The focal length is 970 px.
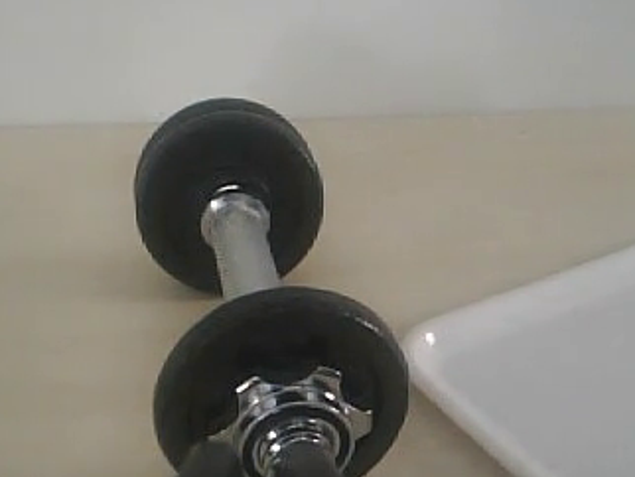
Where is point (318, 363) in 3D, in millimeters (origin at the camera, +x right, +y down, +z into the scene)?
(0, 43, 334)

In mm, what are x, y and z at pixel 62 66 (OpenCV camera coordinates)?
(-173, -116, 657)

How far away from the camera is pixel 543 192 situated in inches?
23.42

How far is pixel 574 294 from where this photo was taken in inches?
19.37

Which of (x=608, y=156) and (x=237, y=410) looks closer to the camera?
(x=237, y=410)

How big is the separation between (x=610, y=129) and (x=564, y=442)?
1.092 feet

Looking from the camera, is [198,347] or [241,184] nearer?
[198,347]

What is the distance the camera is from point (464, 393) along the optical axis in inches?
16.81

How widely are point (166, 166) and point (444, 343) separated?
0.155 metres

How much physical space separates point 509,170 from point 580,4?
5.22 inches

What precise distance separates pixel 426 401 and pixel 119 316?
159 millimetres

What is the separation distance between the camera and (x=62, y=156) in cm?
63.8

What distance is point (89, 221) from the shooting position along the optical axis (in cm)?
56.1

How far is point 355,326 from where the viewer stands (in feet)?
1.096

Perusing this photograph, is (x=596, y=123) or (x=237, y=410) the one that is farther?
(x=596, y=123)

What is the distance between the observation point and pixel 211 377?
32.7cm

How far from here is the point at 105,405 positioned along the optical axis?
0.417 m

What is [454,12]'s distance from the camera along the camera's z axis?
66.3 cm

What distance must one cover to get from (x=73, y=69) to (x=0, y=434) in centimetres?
32.8

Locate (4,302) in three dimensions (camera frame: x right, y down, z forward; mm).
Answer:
(-159, 33, 487)

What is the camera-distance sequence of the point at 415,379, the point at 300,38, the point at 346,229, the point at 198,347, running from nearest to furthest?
the point at 198,347 < the point at 415,379 < the point at 346,229 < the point at 300,38

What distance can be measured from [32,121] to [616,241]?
39.6 centimetres

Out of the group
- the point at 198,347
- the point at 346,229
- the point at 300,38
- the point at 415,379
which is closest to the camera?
the point at 198,347
